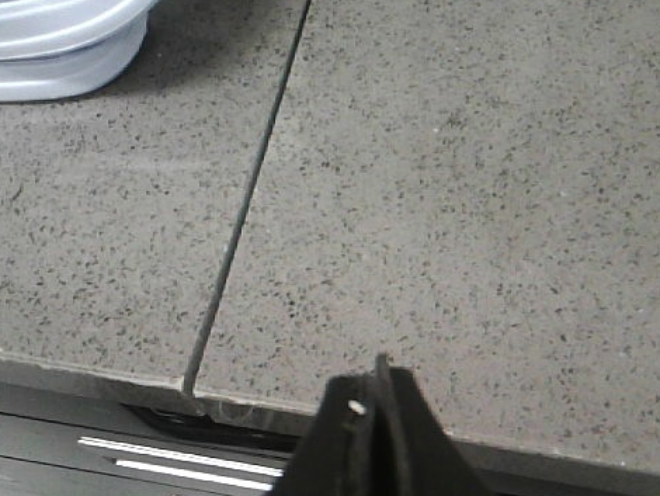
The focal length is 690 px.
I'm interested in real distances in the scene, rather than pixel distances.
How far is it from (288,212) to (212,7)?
0.136 m

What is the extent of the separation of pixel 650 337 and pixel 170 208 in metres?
0.205

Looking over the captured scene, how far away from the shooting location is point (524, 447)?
0.806 ft

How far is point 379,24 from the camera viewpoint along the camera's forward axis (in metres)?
0.353

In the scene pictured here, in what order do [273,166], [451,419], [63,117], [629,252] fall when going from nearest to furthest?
[451,419] < [629,252] < [273,166] < [63,117]

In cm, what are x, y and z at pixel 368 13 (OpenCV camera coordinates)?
(2.0, -12.2, 35.8)

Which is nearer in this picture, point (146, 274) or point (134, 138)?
point (146, 274)

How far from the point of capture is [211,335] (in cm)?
27.7

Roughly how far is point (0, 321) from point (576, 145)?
0.838ft

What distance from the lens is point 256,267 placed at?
29.0 cm

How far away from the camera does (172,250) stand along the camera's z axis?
29.7 cm

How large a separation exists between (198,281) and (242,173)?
0.183ft

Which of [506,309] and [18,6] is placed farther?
[18,6]

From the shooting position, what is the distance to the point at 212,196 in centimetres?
30.9

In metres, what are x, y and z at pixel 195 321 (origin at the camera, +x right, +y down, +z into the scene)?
(-0.054, 0.029, 0.280)

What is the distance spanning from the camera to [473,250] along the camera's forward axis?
0.285 metres

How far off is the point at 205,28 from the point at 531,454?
0.845 feet

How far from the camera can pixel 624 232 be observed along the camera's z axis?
284mm

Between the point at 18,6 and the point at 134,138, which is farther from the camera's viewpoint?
the point at 134,138

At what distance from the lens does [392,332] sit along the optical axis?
27.1 centimetres

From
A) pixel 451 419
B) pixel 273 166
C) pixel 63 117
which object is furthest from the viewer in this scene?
pixel 63 117

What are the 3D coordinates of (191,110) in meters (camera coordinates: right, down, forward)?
(-0.066, -0.066, 0.334)

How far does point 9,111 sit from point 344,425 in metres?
0.307
